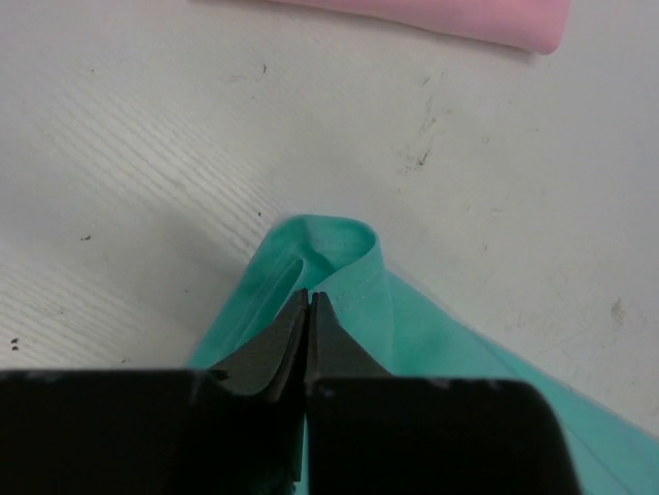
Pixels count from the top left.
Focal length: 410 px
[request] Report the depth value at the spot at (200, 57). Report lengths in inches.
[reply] 7.2 inches
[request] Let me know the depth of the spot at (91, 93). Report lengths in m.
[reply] 0.169 meters
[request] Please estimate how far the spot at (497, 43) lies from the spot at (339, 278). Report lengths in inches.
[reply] 6.7 inches
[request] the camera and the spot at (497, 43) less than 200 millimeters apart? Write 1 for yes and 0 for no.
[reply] 0
